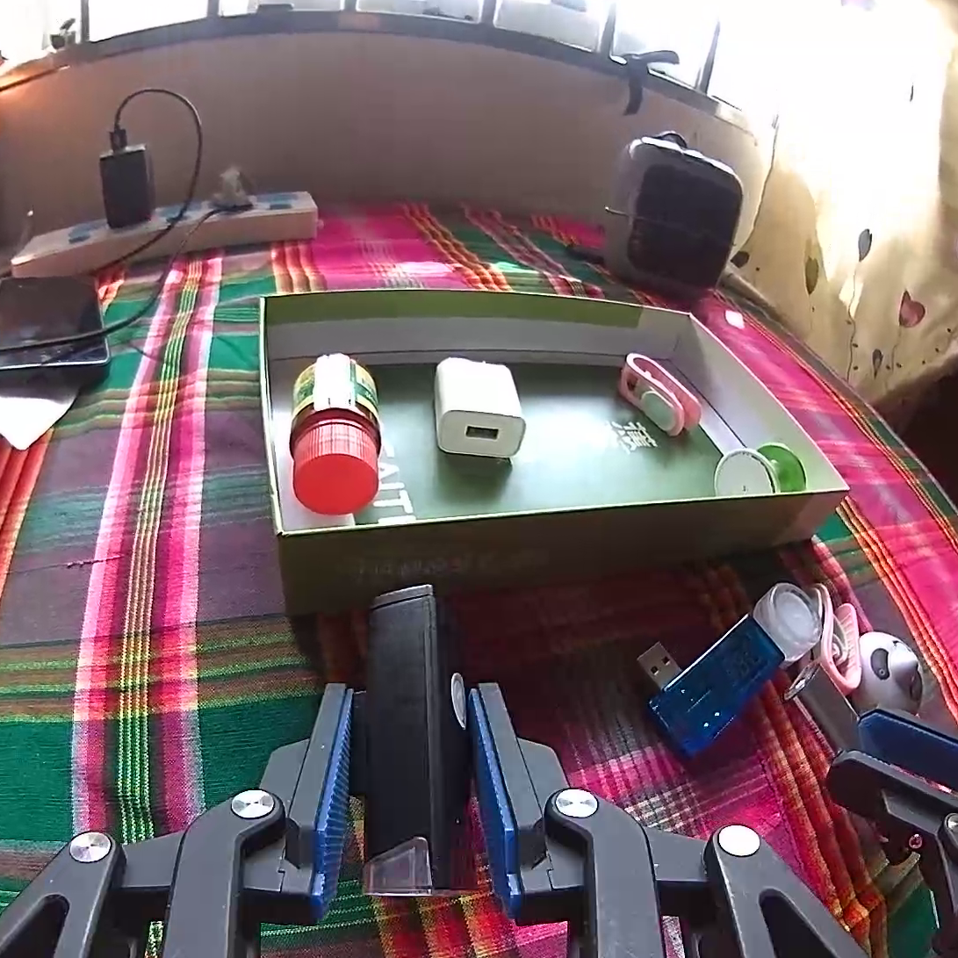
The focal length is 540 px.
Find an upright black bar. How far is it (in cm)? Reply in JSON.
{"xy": [406, 729], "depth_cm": 10.4}
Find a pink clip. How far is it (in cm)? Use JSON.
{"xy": [659, 395], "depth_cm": 23.0}
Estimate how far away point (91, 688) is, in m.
0.134
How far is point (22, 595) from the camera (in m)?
0.149
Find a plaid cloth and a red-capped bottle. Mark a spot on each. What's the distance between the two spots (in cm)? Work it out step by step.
Plaid cloth: at (58, 667), depth: about 13.6 cm
Red-capped bottle: at (334, 439), depth: about 16.1 cm
Gap in the image plane: about 10.8 cm
Depth gap = 16.1 - 13.6 = 2.5 cm
Straight-line distance = sqrt(gap in the image plane^2 + depth gap^2) = sqrt(10.8^2 + 2.5^2) = 11.1 cm
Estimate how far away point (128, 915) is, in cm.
6.1
